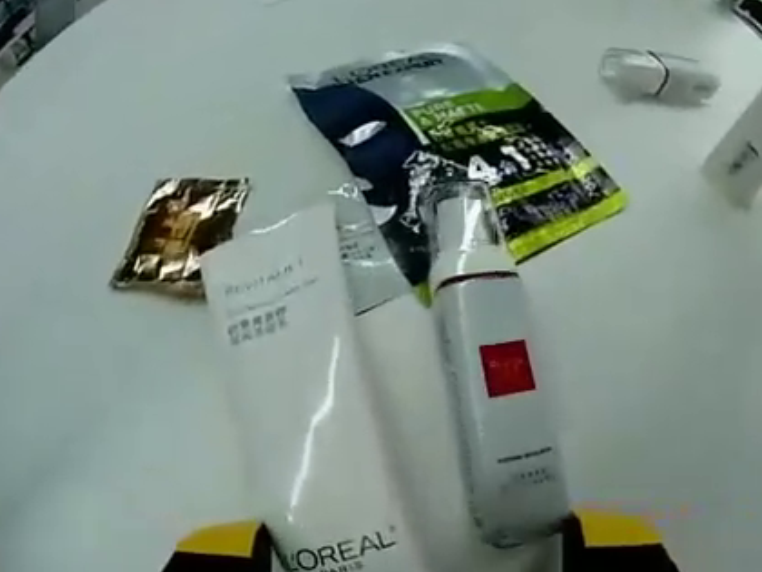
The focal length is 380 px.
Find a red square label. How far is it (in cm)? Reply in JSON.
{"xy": [494, 391], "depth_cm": 10.8}
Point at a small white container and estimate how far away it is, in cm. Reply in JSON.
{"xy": [659, 73], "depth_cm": 17.5}
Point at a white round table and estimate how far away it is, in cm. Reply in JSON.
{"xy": [100, 436], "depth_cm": 12.5}
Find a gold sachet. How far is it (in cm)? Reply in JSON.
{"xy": [182, 227], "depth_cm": 15.1}
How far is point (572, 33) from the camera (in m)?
0.22
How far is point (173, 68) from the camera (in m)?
0.19
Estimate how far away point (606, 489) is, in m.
0.13
